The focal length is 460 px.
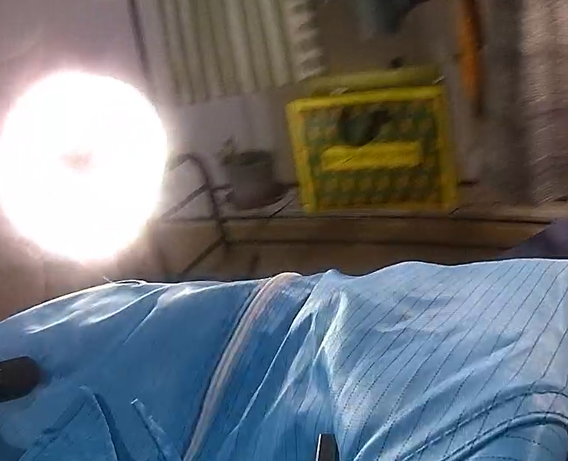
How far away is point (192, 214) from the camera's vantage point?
1.372 metres

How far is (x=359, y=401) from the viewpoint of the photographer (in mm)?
109

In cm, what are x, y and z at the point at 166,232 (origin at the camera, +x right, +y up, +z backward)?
(-35.2, 0.3, -135.0)

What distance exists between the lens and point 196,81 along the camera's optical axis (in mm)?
1147

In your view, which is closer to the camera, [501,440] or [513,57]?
[501,440]

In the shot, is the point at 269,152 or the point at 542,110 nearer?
the point at 542,110

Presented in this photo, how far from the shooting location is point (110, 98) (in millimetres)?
717

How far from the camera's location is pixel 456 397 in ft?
0.313

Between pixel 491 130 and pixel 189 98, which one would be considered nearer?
pixel 491 130

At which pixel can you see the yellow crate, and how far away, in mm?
(372, 144), 956 mm

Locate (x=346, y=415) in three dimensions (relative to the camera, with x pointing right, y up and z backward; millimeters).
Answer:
(15, -46, -108)

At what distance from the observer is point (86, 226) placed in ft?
2.554

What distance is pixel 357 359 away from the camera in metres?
0.123

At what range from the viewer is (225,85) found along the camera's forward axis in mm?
1122

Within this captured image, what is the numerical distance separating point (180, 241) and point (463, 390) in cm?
132.5

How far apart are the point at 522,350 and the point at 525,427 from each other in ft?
0.079

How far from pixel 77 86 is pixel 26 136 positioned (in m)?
0.119

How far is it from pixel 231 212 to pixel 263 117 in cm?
29.9
